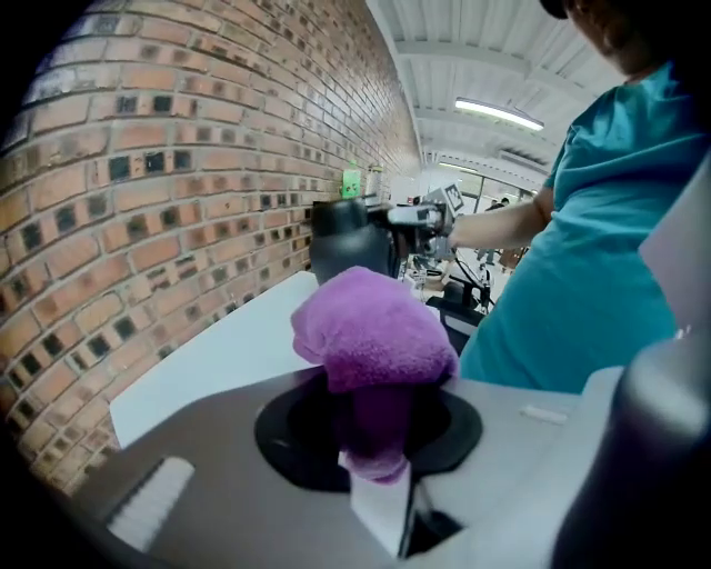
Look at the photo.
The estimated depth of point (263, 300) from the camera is 51.7 cm.
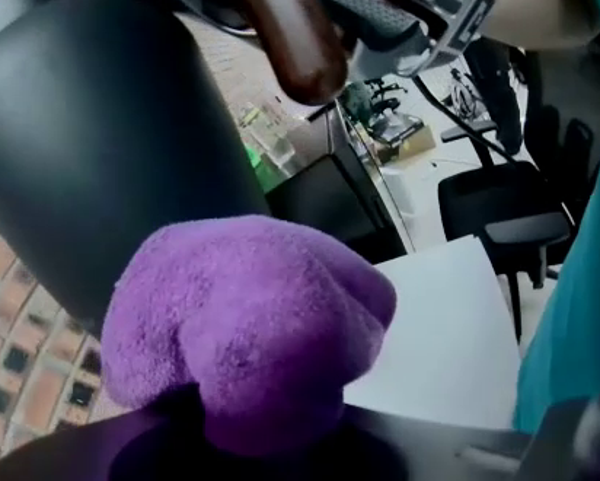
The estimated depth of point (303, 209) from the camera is 56.7 cm.
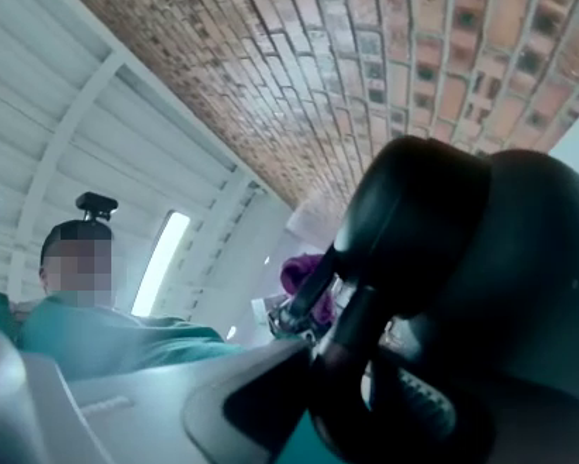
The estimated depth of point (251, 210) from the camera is 276.6 cm.
